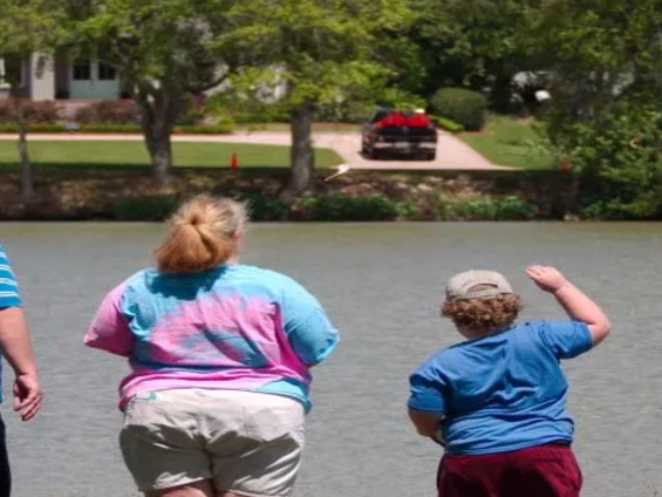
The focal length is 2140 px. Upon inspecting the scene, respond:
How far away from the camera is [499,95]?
218ft

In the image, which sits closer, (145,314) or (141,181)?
(145,314)

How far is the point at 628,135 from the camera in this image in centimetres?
4492

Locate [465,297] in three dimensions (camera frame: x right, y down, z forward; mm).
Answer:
(479, 173, 7671)

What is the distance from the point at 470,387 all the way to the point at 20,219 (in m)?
37.4

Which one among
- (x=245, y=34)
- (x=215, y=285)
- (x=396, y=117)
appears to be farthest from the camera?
(x=396, y=117)

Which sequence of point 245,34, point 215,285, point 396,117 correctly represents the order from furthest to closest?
1. point 396,117
2. point 245,34
3. point 215,285

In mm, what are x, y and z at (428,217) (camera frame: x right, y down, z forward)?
(2032, -648, 45100)

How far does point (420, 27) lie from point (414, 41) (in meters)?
5.81

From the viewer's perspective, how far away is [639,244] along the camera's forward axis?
37.2 m

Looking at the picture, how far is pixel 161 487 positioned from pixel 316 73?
36183mm

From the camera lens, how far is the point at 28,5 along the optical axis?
44.6 metres

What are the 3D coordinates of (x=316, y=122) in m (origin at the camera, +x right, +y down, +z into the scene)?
(-0.40, -3.53, 60.22)

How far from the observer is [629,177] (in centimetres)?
4420

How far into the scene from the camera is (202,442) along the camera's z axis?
7454 mm

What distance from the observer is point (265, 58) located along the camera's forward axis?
146ft

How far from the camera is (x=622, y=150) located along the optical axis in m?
44.7

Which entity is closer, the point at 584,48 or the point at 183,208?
the point at 183,208

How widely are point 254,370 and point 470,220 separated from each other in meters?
37.4

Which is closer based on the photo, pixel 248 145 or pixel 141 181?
pixel 141 181

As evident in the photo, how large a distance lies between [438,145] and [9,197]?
15503 mm

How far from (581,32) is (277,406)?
38.4 metres

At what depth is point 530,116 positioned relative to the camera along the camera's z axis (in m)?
65.3
